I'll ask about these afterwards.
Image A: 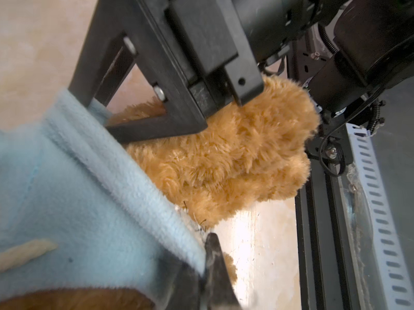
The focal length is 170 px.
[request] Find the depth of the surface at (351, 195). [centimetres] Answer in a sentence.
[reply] The distance from the camera to the surface at (351, 195) is 24cm.
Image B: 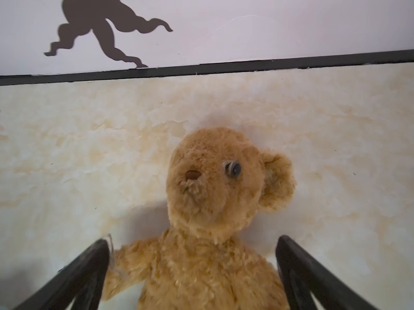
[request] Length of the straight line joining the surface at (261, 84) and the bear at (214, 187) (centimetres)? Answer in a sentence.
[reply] The distance from the surface at (261, 84) to the bear at (214, 187) is 22cm.
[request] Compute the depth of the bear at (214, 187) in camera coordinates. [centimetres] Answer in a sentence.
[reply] In this image, the depth of the bear at (214, 187) is roughly 15cm.
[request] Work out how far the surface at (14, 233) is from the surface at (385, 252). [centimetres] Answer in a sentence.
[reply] In the real scene, the surface at (14, 233) and the surface at (385, 252) are separated by 49cm, point to point.
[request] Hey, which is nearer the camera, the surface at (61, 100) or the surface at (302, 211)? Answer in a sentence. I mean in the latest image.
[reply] Looking at the surface at (61, 100) and the surface at (302, 211), the camera sits closer to the surface at (302, 211).
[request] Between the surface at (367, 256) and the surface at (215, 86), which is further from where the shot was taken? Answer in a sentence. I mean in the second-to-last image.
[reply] Measured from the camera, the farther of the surface at (215, 86) and the surface at (367, 256) is the surface at (367, 256).
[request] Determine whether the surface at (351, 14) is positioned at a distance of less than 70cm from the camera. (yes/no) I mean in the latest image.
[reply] yes
